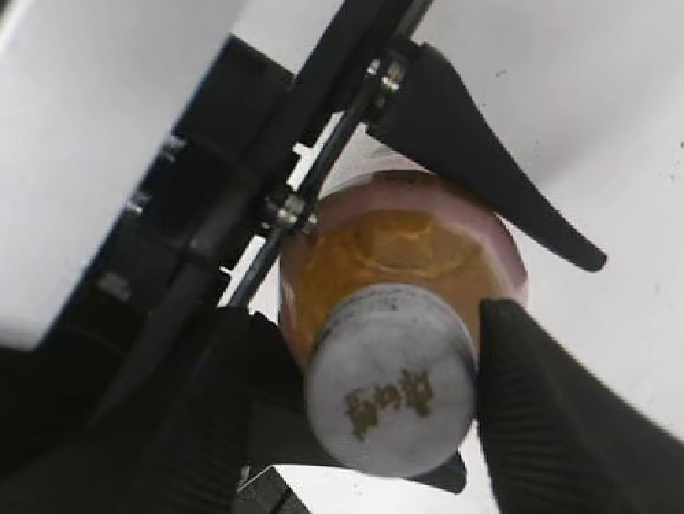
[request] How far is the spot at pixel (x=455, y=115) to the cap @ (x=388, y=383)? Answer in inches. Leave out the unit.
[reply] 2.7
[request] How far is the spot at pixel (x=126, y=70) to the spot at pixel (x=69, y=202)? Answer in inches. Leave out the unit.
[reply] 0.7
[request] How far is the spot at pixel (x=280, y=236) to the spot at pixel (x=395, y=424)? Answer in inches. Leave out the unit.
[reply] 2.6
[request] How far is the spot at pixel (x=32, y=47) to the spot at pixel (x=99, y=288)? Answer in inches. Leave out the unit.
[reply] 3.4
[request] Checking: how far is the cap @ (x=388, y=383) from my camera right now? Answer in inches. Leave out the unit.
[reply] 4.3
